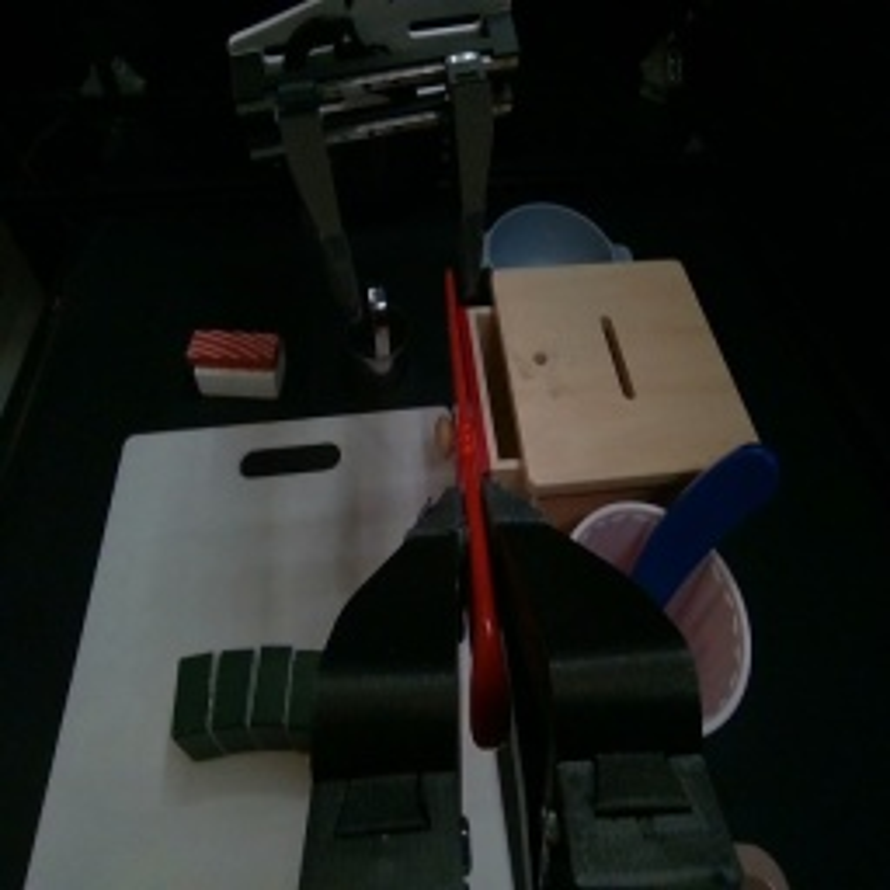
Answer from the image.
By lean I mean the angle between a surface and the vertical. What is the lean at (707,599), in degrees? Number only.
15
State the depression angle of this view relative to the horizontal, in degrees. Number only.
51
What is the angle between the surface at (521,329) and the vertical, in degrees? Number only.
86
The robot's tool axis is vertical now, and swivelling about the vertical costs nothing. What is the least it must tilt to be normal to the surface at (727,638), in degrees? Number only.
76
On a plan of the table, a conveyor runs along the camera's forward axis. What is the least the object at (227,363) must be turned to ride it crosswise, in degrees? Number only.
1
